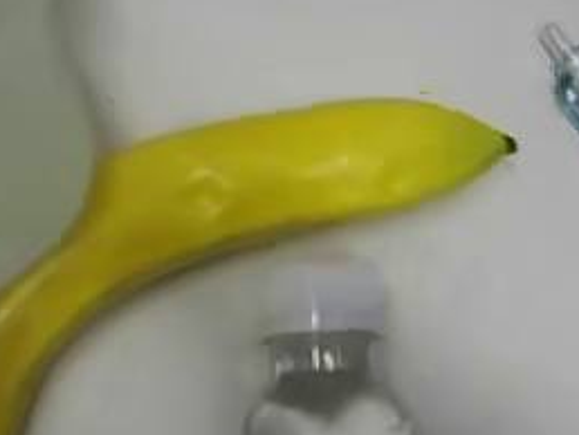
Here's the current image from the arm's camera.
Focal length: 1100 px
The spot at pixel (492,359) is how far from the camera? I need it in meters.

0.305 meters

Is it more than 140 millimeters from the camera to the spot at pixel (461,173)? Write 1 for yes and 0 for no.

1

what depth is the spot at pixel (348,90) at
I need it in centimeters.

31.6 centimeters

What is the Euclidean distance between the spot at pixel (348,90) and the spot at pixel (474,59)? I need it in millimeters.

37 millimeters

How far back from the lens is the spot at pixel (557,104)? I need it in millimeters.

319 millimeters

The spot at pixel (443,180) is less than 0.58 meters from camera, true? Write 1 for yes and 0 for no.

1

